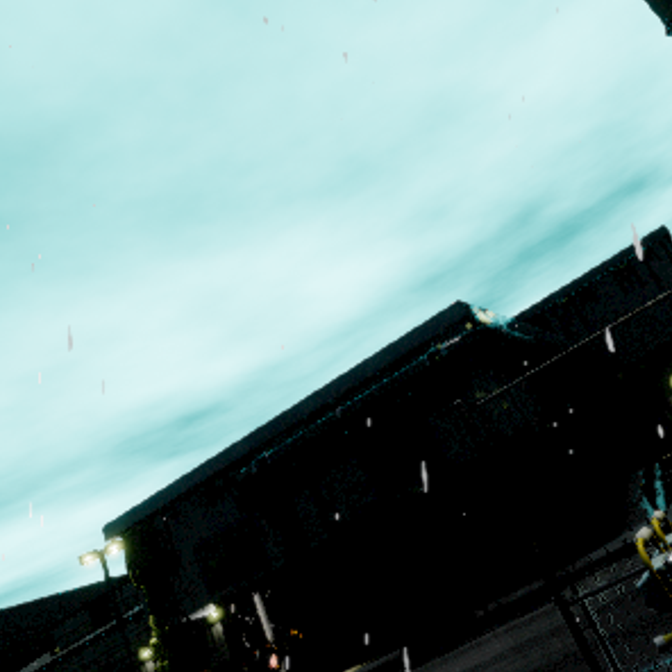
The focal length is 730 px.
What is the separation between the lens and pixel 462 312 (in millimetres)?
30896

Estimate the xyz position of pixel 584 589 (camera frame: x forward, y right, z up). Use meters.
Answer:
(21.69, 7.06, -6.84)

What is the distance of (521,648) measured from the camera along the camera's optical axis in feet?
58.1

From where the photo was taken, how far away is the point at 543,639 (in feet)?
56.7

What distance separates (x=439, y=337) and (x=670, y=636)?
28494 millimetres

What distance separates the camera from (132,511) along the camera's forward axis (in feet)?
127

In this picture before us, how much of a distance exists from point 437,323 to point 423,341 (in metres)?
0.99

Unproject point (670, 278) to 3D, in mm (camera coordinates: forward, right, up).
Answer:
(55426, 26110, 4856)

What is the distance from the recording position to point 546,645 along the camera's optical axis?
16340 millimetres

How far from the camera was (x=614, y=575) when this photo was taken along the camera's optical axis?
21.2m

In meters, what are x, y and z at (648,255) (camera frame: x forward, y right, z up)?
(56.26, 24.81, 6.73)

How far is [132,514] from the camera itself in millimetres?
38644

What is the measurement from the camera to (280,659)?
11.2 m

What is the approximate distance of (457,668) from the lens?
19830mm
